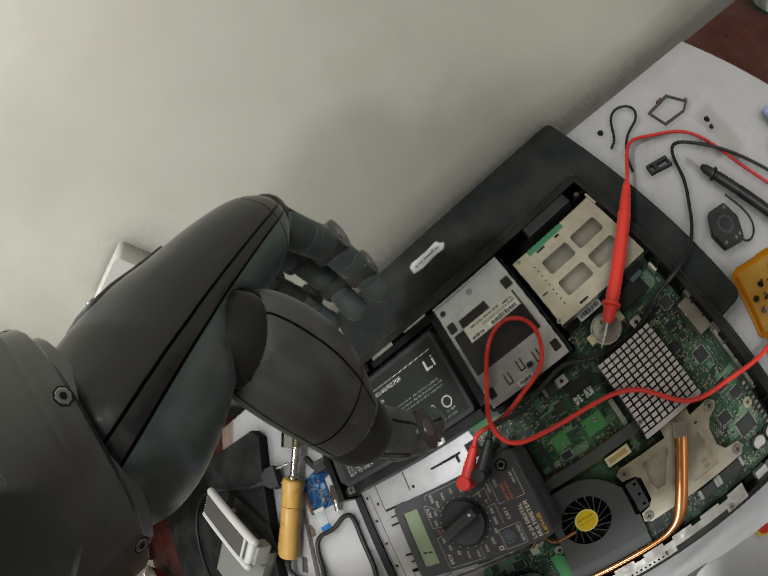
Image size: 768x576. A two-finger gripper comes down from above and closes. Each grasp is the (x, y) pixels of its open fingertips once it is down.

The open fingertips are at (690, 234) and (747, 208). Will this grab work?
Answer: No

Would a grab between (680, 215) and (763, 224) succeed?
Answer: No

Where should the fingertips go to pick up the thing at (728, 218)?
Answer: [[707, 198], [740, 261]]

